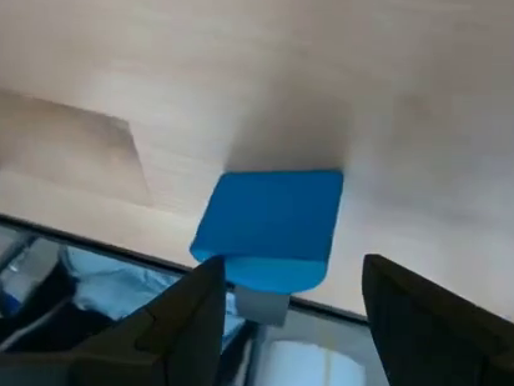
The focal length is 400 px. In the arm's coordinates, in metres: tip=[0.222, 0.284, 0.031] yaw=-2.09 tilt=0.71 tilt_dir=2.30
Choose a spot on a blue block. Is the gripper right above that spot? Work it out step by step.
Blue block: pixel (271, 226)
Where the gripper would land: (292, 269)
Error right in the image ≈ -0.009 m
Error up in the image ≈ 0.010 m
Image right, in the arm's axes = (cos(yaw), sin(yaw)) = (cos(-2.09), sin(-2.09)) = (-0.496, -0.868)
Image up, in the arm's axes = (-sin(yaw), cos(yaw)) = (0.868, -0.496)
Move = error right × image right + error up × image up = -0.009 × (-0.496, -0.868) + 0.010 × (0.868, -0.496) = (0.013, 0.003) m
Goal = tip + move = (0.222, 0.284) + (0.013, 0.003) = (0.235, 0.287) m
Length of the move = √(0.013² + 0.003²) = 0.013 m
Lined up (within 0.02 m)? 0.013 < 0.02, so yes
